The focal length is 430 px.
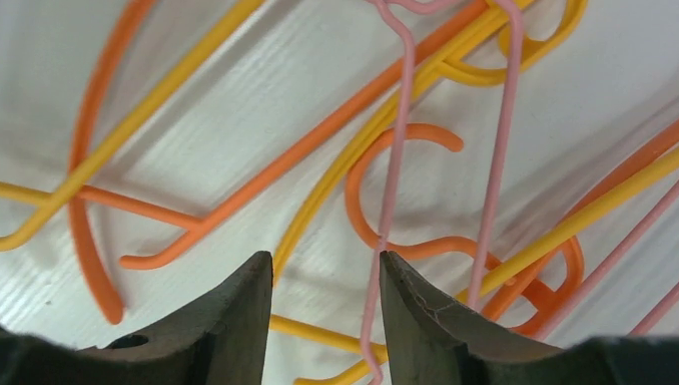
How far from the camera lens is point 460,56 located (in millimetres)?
168

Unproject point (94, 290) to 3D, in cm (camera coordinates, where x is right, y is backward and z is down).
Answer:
(-11.9, -20.5, 4.8)

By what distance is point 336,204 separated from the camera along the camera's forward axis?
20.2cm

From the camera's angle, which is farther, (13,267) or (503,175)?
(13,267)

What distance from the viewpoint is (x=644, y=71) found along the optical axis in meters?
0.181

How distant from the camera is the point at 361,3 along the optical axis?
0.179m

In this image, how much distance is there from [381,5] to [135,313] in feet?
0.630

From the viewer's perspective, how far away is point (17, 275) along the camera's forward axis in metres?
0.222

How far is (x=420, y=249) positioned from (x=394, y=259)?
74mm

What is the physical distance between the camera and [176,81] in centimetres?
16.9

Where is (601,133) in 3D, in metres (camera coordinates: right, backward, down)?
(0.112, -0.188, -0.025)

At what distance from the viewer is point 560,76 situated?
18.3cm

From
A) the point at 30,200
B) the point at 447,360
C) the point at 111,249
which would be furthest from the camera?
the point at 111,249

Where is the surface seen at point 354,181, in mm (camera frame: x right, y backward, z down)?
(6, -188, -4)

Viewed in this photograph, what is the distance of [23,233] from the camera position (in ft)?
0.612

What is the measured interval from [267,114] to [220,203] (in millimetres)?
48

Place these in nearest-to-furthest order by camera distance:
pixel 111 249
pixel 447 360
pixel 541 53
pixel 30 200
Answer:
1. pixel 447 360
2. pixel 541 53
3. pixel 30 200
4. pixel 111 249

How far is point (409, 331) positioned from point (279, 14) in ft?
0.469

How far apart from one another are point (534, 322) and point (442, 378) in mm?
163

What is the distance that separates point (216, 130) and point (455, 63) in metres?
0.105

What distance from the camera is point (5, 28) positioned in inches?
7.40

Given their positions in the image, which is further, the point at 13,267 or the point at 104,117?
the point at 13,267

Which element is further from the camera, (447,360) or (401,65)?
(401,65)
